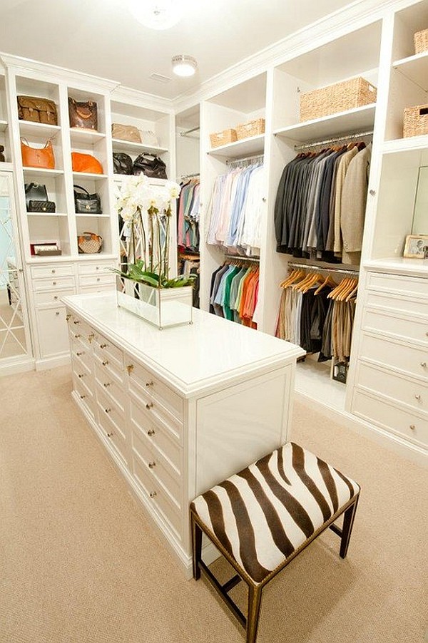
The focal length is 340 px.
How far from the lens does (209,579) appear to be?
50.0 inches

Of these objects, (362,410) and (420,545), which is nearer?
(420,545)

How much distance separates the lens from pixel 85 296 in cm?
246

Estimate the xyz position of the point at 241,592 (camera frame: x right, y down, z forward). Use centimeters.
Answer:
(11, 105, 132)

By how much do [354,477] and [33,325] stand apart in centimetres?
289

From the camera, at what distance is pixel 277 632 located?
3.90ft

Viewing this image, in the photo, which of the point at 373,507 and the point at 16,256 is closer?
the point at 373,507

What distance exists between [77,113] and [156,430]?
311cm

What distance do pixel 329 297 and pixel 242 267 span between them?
3.45 ft

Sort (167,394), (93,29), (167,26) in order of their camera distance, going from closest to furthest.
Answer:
(167,394), (167,26), (93,29)

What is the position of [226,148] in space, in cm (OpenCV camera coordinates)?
(11, -159, 315)

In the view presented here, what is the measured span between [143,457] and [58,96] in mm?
3123

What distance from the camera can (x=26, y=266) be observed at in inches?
120

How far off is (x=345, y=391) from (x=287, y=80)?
2431mm

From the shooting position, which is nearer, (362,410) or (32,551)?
(32,551)

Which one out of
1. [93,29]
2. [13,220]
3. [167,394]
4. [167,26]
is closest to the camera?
[167,394]

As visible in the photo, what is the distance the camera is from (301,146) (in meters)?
2.80

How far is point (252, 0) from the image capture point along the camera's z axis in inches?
76.8

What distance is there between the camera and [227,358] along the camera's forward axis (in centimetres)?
135

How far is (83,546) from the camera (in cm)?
151

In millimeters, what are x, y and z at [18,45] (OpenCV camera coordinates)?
(-1426, -2016, 2500)

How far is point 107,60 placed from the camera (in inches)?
107

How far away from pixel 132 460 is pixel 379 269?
1774 mm
